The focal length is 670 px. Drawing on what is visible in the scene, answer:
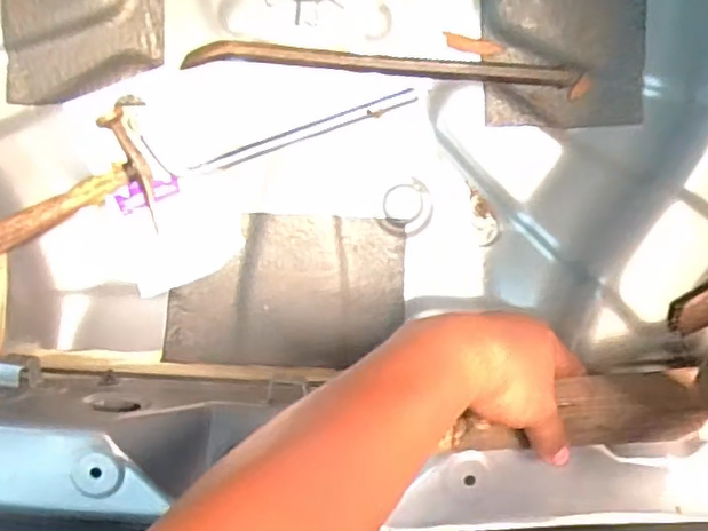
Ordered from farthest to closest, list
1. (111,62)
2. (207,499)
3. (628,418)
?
(111,62) → (628,418) → (207,499)

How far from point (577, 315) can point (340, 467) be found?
397mm

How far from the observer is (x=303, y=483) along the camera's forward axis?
28.5 cm

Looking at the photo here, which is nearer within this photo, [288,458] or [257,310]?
[288,458]

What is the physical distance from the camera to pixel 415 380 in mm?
349

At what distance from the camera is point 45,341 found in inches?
23.42

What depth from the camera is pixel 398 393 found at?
1.115ft

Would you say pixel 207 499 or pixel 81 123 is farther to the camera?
pixel 81 123

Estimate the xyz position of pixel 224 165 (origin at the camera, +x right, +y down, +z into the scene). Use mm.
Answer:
(-126, -98, 647)

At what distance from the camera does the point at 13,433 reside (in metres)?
0.463

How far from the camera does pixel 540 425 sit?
17.21 inches

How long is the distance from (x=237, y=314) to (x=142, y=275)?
0.097m

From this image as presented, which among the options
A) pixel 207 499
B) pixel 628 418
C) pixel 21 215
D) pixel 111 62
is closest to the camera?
pixel 207 499

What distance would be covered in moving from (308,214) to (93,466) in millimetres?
301

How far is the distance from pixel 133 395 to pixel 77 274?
14.3 centimetres

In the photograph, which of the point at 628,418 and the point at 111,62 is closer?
the point at 628,418

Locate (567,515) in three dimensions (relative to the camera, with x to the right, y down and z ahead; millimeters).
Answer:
(158, 185, 506)

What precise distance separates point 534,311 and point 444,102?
0.215 m

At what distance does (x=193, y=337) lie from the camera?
2.080 feet

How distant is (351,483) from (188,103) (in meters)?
0.441

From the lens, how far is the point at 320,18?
2.016ft

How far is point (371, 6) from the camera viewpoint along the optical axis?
0.622 metres

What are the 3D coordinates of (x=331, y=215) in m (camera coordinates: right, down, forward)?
(-0.023, -0.049, 0.657)
